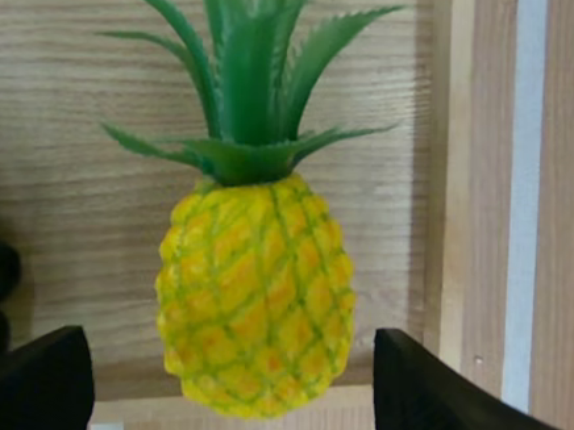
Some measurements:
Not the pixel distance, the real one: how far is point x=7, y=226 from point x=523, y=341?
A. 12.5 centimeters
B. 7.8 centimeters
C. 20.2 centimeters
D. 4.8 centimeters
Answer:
C
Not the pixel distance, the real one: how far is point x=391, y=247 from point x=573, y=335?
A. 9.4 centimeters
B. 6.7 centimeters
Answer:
A
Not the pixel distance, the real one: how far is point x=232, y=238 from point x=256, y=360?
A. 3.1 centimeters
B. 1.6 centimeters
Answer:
A
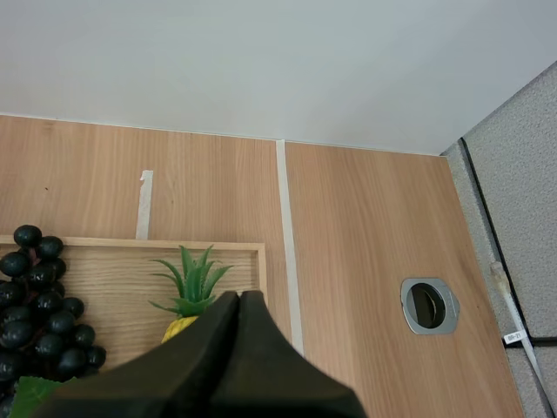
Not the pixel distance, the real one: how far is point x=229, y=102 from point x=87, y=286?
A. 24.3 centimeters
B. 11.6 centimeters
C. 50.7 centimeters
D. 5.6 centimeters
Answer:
A
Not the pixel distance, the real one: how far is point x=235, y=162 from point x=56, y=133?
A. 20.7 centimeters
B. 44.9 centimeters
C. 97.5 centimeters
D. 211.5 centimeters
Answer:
A
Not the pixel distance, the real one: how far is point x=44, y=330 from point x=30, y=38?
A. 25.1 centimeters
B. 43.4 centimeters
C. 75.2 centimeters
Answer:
A
